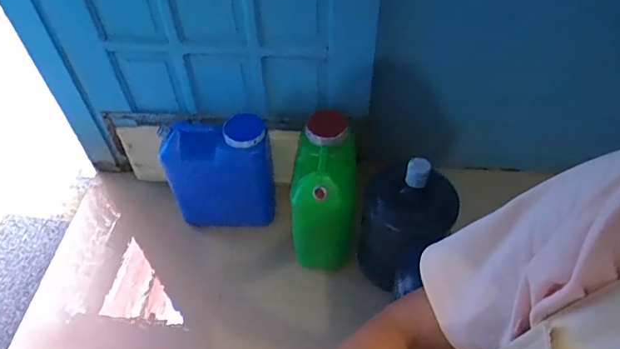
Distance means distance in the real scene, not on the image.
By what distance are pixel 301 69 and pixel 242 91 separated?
7.78 inches

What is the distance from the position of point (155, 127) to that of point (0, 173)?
913 mm

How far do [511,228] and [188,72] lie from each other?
1.213m

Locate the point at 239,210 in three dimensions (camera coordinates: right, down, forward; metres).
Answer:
(-0.235, 0.119, 1.545)

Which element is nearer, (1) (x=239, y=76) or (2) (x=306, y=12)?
(2) (x=306, y=12)

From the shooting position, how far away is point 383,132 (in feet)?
5.983

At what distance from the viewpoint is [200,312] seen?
53.16 inches

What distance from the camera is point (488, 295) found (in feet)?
0.988

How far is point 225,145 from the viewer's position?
1322mm

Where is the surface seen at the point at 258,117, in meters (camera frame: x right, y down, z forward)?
(-0.161, -0.177, 1.455)

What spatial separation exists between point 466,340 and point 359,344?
98 millimetres

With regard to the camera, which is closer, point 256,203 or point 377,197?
point 377,197

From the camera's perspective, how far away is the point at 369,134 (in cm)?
184.9

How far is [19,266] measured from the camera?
169.1 centimetres

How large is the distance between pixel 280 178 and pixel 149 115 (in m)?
0.493

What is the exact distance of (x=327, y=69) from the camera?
1426 millimetres

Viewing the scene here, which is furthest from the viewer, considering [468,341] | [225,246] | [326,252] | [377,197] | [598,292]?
[225,246]

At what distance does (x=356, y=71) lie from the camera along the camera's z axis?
1.464 meters

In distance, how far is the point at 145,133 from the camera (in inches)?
59.43

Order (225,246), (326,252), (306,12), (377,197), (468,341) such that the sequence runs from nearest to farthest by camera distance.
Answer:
(468,341)
(306,12)
(377,197)
(326,252)
(225,246)

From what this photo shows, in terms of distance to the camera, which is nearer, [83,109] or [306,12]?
[306,12]

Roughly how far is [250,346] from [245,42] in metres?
0.846

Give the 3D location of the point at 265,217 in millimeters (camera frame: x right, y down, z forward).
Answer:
(-155, 150, 1611)
